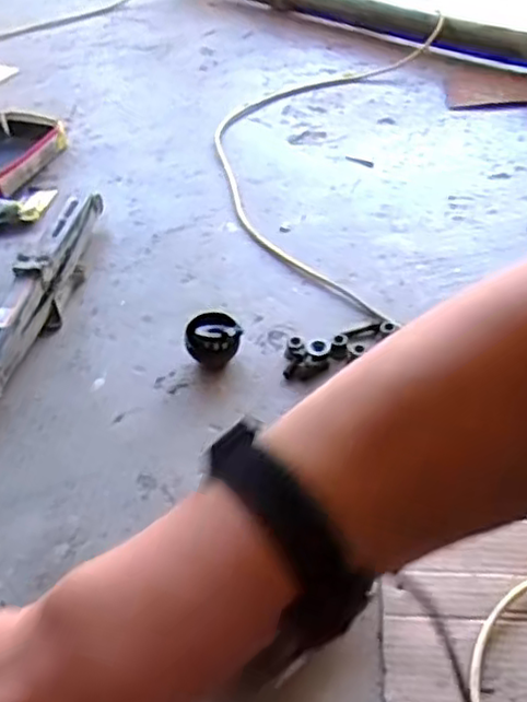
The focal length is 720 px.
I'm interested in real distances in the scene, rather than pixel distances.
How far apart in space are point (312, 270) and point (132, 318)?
0.262m

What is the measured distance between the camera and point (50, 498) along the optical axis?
2.680 ft

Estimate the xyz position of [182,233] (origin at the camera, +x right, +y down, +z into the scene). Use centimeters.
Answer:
(-12.6, -18.5, 112.9)

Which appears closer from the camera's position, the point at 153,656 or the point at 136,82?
the point at 153,656

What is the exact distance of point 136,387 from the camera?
3.005 feet

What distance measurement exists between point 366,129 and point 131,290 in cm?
55.7

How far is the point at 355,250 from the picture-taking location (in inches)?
42.03

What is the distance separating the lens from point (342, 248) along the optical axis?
1072mm

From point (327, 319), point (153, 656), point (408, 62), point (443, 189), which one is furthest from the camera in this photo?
point (408, 62)

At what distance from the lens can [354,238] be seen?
109.1 cm

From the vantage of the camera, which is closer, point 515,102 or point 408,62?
point 515,102

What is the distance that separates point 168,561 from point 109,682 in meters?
0.038

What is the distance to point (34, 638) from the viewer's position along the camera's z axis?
0.759 ft

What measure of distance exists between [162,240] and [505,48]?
78.4cm

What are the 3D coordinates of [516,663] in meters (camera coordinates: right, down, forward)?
(0.224, 0.275, 0.642)

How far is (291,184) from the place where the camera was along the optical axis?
1190 mm

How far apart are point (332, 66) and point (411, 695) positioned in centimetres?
122.7

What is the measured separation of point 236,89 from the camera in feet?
4.807

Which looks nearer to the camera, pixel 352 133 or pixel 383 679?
pixel 383 679

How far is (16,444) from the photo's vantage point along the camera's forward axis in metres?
0.868

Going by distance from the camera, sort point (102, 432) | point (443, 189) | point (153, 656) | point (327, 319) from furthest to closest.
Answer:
point (443, 189), point (327, 319), point (102, 432), point (153, 656)

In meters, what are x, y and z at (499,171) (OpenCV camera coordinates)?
(0.391, -0.300, 1.190)

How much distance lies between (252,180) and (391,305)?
1.184ft
